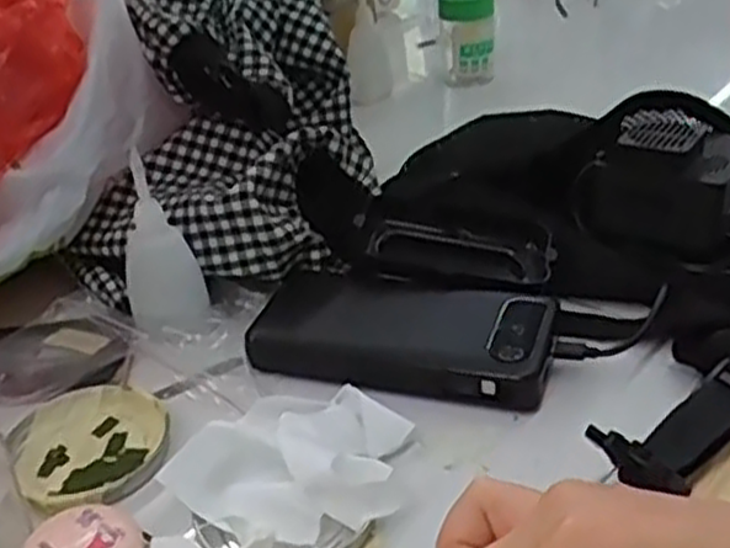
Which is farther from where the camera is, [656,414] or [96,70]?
[96,70]

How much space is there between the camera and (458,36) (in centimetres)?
81.4

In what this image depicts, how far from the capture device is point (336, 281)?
52.8cm

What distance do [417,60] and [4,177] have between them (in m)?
0.72

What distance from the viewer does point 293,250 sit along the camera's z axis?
0.52 m

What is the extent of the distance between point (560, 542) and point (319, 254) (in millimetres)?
350

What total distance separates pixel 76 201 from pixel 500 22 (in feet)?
2.68

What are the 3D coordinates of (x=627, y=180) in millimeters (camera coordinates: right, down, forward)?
(153, -55, 530)

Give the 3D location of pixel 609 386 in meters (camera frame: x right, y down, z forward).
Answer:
(0.122, 0.056, 0.455)

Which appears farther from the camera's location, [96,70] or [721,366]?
[96,70]

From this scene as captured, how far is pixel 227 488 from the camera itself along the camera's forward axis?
0.41 m

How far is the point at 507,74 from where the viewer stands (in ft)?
4.11

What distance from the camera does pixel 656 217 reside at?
0.53 m

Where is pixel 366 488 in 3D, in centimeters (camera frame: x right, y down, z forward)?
(0.1, 8.9, 38.0)

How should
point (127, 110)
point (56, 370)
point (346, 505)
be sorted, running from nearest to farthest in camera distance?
point (346, 505)
point (56, 370)
point (127, 110)

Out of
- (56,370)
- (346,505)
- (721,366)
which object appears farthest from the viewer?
(56,370)

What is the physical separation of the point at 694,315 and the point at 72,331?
0.34 metres

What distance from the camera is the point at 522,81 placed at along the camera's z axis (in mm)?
1244

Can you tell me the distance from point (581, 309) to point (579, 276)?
1.9 centimetres

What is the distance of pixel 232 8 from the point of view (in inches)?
23.41

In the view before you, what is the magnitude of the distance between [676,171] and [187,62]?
0.952 feet

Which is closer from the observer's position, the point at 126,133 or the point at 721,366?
the point at 721,366

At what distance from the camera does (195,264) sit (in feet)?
1.68
